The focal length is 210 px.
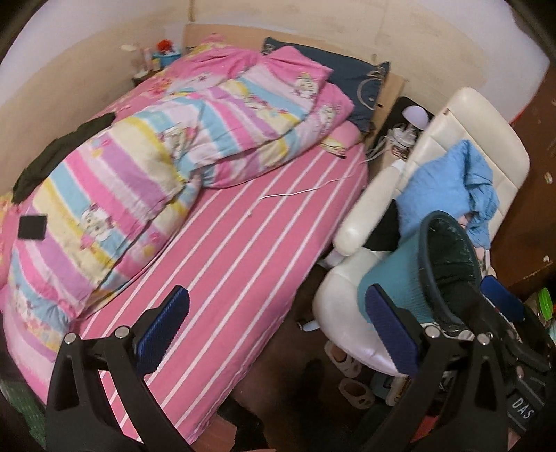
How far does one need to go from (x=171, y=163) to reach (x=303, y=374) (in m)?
1.049

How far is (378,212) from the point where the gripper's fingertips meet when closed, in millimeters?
432

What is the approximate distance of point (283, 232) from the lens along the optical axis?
64.7 cm

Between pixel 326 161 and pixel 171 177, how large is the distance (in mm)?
585

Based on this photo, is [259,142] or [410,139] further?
[410,139]

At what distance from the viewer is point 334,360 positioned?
86.7 cm

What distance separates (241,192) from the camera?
0.706m

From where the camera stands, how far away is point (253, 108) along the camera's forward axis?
2.267ft

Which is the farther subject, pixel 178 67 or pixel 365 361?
pixel 178 67

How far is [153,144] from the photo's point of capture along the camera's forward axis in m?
0.490

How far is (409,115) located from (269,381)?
4.682 feet

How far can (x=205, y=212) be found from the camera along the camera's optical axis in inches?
25.78

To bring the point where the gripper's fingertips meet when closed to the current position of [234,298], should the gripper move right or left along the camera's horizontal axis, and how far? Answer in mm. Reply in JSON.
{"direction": "left", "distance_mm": 111}

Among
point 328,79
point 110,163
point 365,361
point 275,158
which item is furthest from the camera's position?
point 328,79

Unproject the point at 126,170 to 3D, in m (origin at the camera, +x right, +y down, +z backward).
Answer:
(-0.395, -0.144, -0.449)

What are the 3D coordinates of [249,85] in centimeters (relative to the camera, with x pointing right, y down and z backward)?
(-11.0, -56.3, -72.6)

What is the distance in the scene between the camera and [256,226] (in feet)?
2.125

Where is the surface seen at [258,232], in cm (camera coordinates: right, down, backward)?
(-5.6, 2.2, -63.9)

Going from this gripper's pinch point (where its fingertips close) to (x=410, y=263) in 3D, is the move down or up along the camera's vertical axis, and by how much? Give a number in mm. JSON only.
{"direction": "down", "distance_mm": 46}

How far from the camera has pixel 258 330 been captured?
0.517m

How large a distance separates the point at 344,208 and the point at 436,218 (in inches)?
14.85

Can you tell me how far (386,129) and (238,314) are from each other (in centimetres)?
112.7

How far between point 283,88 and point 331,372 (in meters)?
1.321

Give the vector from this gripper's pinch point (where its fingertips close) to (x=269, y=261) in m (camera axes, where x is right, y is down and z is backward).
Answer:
(-0.021, 0.067, -0.468)

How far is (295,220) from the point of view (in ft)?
2.201

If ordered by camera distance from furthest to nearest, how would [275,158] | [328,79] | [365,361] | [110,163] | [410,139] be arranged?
[410,139], [328,79], [275,158], [365,361], [110,163]

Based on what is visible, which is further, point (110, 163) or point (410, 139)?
point (410, 139)
